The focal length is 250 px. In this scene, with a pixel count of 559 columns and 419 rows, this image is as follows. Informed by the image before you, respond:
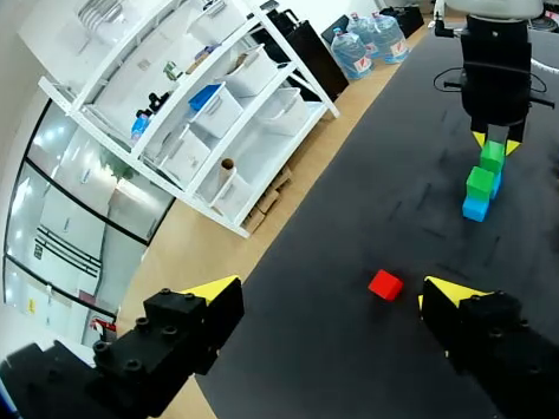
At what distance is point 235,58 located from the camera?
5.023ft

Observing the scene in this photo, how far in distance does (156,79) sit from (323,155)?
49.97 inches

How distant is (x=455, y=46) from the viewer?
0.404 metres

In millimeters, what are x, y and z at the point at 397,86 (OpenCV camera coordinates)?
(259, -281, 469)

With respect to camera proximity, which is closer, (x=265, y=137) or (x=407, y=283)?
(x=407, y=283)

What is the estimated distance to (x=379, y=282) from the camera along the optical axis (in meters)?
0.286

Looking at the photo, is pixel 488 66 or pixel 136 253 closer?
pixel 488 66

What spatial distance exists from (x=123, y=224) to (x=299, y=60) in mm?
2625

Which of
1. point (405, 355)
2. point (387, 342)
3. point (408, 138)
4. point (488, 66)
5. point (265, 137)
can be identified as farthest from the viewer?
point (265, 137)

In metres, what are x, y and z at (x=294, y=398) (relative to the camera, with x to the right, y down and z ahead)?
(0.005, 0.290, 0.302)

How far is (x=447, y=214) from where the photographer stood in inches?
11.27

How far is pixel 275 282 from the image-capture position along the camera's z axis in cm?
43.2

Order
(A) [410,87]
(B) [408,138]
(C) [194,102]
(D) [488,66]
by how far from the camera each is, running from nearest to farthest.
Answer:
(D) [488,66], (B) [408,138], (A) [410,87], (C) [194,102]

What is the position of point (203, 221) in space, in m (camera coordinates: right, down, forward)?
(-0.683, 0.112, 2.168)

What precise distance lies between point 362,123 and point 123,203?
2898mm

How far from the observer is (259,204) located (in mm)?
1678

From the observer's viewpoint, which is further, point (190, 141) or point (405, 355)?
point (190, 141)

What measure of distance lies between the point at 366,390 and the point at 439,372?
0.096 m

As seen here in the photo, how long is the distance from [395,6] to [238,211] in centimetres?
243.5

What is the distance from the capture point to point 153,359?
0.053 m

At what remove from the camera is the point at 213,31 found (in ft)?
3.488

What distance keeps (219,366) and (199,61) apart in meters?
1.384

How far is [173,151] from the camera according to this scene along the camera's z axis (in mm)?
1244
